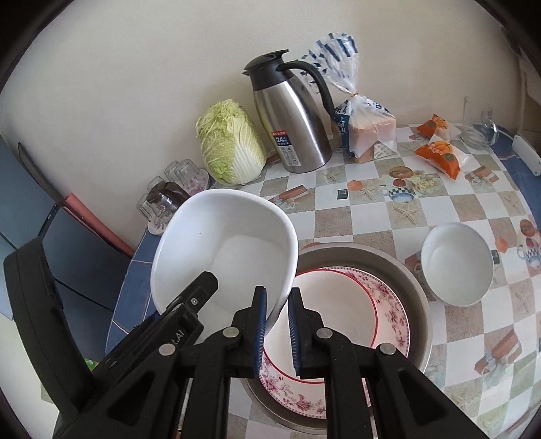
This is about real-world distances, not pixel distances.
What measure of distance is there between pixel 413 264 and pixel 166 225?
2.169ft

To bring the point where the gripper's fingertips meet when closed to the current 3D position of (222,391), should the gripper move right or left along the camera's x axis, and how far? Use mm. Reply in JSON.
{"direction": "left", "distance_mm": 17}

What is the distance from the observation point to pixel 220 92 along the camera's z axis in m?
0.444

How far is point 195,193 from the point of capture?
596 mm

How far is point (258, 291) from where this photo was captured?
115 mm

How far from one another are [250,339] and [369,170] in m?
0.413

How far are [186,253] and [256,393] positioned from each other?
0.176 m

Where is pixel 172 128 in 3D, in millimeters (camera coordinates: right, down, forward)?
(-328, -355, 545)

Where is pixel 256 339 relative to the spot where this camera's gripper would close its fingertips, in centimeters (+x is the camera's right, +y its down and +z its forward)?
(-0.9, 0.6, -5.0)

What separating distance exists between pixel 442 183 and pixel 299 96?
0.329 meters

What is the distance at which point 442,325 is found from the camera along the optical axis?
7.48 inches

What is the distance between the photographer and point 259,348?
0.248 ft

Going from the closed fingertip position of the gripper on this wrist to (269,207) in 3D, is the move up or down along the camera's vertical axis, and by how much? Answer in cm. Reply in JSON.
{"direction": "up", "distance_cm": 5.6}

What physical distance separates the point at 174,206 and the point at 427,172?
65.3cm

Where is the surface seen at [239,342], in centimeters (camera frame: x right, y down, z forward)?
(-1.4, 4.1, 7.4)

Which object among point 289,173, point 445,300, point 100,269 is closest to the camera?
point 445,300

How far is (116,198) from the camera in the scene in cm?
89.6

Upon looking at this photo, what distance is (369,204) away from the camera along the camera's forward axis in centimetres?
34.3

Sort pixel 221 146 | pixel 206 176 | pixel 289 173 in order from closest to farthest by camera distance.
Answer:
pixel 221 146 < pixel 289 173 < pixel 206 176

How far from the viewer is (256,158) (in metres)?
0.461

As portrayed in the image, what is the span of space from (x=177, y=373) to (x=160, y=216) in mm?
602

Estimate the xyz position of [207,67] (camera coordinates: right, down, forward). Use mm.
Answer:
(-170, -439, 378)

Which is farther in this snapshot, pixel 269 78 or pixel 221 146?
pixel 221 146

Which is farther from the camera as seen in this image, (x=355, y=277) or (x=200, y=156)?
(x=200, y=156)

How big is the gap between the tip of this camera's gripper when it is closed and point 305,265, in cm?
15.4

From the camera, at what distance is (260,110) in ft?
1.226

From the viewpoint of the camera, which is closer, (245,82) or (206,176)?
(245,82)
